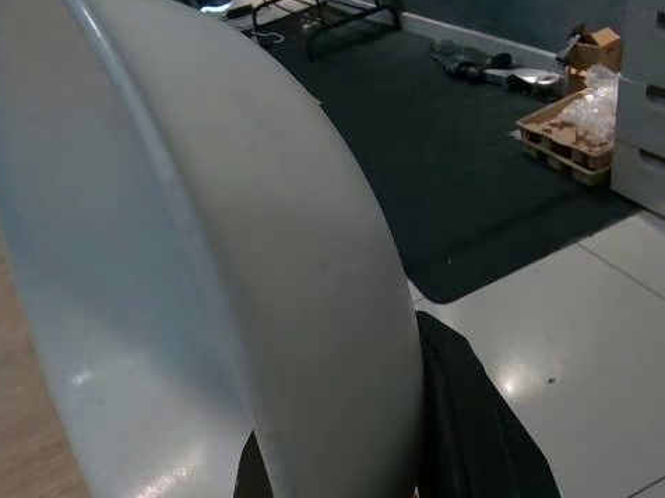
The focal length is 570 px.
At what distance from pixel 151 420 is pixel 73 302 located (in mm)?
45

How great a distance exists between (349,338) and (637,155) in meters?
1.39

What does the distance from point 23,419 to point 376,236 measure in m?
0.23

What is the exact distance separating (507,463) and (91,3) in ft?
0.22

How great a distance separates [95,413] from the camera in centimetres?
16.6

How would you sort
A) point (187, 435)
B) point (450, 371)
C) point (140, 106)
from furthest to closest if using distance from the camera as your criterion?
1. point (187, 435)
2. point (450, 371)
3. point (140, 106)

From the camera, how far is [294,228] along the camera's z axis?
0.06 meters

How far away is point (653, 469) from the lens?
0.87 metres

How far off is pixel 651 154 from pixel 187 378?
1.31 metres

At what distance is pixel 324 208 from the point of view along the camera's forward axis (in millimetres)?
67

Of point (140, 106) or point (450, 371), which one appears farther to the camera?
point (450, 371)

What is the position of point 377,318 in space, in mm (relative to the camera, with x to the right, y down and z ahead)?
(5, 8, 68)

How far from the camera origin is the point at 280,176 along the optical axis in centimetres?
6.4

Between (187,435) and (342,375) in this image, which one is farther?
(187,435)

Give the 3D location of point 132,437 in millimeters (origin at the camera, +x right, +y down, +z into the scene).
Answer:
(-58, 54, 160)

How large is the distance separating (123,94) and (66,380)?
141 millimetres

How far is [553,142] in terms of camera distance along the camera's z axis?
1.47 m

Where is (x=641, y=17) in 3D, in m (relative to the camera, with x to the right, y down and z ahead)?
(0.602, -0.451, 1.144)

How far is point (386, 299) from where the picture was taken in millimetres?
71

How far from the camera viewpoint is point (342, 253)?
0.217 feet

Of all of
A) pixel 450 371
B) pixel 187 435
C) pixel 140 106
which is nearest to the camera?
pixel 140 106

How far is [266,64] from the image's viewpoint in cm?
7.5
